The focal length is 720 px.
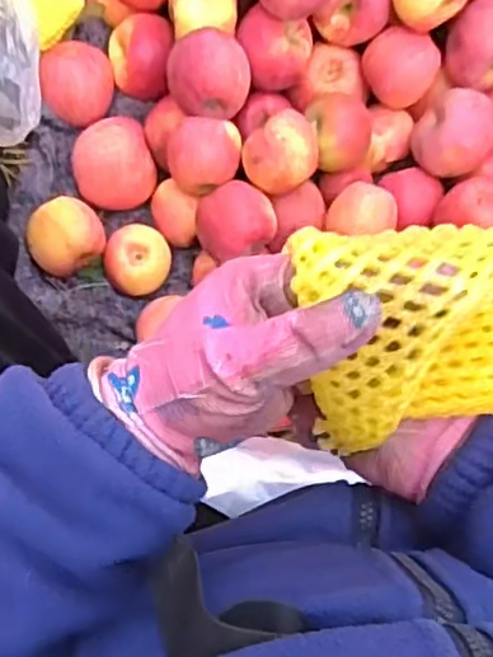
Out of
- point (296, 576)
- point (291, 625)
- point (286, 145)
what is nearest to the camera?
point (291, 625)

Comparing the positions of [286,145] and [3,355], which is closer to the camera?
[3,355]

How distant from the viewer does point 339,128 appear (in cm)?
77.8

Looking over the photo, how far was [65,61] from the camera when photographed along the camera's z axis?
783mm

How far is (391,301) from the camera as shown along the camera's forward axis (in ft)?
0.85

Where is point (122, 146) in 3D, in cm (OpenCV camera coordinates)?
(-12.7, -17.6, 76.0)

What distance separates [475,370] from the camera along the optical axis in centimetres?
30.3

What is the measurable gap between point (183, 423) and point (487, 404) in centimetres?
12.0

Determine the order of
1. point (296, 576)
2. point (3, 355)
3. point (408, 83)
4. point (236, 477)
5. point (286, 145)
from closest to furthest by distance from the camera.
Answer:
point (296, 576) < point (3, 355) < point (236, 477) < point (286, 145) < point (408, 83)

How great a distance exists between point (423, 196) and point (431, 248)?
1.879 ft

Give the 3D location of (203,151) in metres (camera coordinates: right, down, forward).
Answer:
(-0.045, -0.166, 0.748)

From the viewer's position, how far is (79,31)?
0.83m

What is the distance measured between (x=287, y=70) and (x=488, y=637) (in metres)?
0.67

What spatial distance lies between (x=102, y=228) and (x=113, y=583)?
54.8 centimetres

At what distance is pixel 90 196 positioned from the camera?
0.79 m

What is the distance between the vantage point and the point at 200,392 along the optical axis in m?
0.27

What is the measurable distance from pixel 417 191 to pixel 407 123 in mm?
69

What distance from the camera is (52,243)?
747 mm

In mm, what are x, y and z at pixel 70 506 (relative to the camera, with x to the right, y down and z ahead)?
(-67, 67, 263)

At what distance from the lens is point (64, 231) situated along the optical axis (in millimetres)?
750

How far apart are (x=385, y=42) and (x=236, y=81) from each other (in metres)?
0.16

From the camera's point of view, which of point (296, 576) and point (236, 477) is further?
point (236, 477)

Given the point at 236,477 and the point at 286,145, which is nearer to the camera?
the point at 236,477
